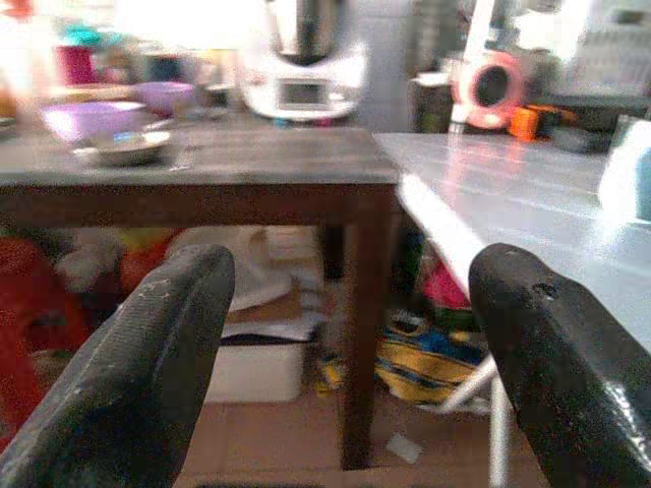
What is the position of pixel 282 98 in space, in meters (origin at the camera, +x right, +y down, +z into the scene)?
(-0.099, -0.320, 0.901)

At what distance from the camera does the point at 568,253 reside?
341 mm

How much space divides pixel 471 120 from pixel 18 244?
3.285ft

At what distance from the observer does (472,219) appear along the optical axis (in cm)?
40.8

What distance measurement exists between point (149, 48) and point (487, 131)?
35.06 inches

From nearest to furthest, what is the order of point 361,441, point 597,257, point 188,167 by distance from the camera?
point 597,257, point 188,167, point 361,441

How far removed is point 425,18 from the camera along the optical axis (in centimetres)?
95.7

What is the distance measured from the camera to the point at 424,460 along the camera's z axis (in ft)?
3.041

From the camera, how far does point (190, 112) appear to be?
99.0 cm

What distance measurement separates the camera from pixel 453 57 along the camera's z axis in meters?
0.924

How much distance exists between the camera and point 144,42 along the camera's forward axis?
3.526 feet

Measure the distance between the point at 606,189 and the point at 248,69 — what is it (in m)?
0.761

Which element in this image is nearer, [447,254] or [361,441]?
[447,254]

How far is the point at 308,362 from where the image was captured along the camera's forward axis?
109.9cm

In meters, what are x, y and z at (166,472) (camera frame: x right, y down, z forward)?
(-0.026, 0.038, 0.066)

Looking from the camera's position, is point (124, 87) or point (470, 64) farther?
point (124, 87)

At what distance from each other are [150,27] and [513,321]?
125.3 cm

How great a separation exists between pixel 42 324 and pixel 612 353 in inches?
45.46

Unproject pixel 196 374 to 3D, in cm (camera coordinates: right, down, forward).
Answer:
(-2.4, 2.5, 7.5)

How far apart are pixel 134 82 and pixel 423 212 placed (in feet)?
3.201

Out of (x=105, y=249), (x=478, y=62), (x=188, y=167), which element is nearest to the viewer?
(x=188, y=167)

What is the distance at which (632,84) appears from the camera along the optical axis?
861 mm

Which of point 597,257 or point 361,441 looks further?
point 361,441
